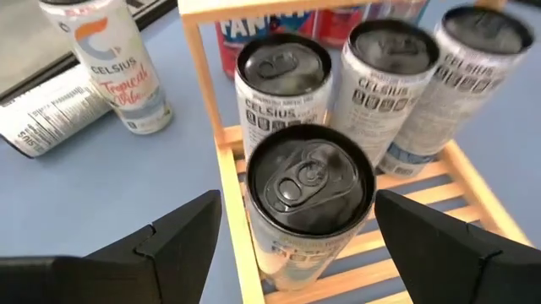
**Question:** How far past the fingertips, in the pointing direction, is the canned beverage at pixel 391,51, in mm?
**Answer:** Something like 75mm.

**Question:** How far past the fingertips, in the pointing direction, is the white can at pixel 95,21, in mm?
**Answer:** Something like 132mm.

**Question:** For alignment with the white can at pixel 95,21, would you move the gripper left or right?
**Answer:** Pretty sure it's left.

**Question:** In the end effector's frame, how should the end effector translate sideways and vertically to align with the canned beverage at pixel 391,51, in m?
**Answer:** It's 0.060m right and 0.058m up in the gripper's frame.

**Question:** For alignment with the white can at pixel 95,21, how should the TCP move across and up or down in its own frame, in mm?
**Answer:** The sideways and vertical offset from the gripper's axis to the white can at pixel 95,21 is 147mm left and 81mm up.

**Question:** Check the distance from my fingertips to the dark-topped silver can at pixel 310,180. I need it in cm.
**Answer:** 1.0cm, roughly.

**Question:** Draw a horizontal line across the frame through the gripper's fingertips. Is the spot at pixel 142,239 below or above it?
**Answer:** The spot at pixel 142,239 appears below the gripper's fingertips in the frame.

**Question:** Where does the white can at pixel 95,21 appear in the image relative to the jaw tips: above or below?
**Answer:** The white can at pixel 95,21 appears above the jaw tips in the image.

